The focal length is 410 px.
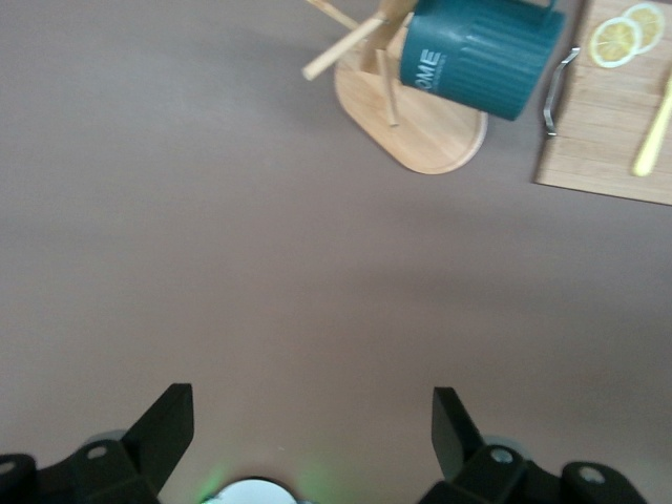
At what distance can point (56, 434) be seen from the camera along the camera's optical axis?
2.143 feet

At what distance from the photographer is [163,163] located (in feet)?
1.796

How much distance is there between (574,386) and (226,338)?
1.862ft

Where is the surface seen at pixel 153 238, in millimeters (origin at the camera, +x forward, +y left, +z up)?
(574, 262, 25)

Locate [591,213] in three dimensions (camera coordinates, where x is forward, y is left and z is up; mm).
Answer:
(587, -367, 62)

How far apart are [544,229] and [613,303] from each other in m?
0.174

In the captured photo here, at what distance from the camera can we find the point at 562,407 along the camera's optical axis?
2.207 ft

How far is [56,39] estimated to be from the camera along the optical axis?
50.4 cm

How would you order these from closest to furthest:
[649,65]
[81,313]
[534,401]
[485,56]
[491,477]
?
1. [491,477]
2. [485,56]
3. [649,65]
4. [81,313]
5. [534,401]

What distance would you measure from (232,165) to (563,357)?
1.926 feet

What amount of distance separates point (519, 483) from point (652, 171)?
2.060 feet

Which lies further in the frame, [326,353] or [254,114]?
[326,353]

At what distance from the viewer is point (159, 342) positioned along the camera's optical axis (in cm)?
61.7

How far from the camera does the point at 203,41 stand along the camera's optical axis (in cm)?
51.0

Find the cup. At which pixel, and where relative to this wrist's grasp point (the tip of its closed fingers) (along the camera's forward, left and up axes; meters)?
(484,53), offset (0.114, -0.110, 0.202)

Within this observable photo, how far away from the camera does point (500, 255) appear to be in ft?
1.966

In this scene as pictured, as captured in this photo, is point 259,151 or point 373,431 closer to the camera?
point 259,151

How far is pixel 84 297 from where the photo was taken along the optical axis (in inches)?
23.37
